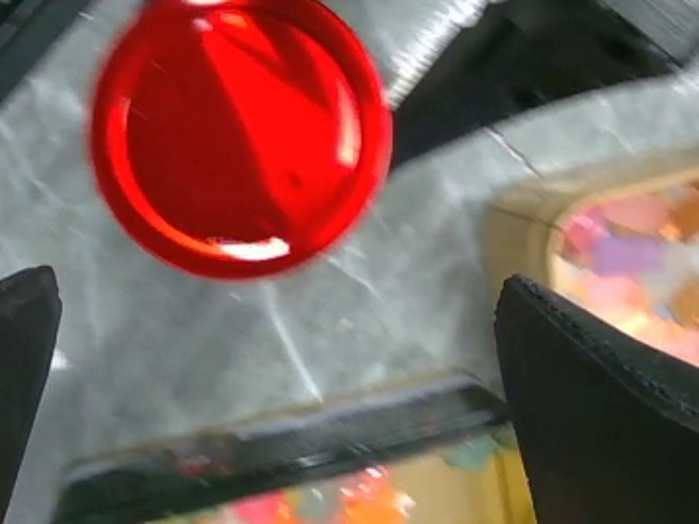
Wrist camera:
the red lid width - 6.0 cm
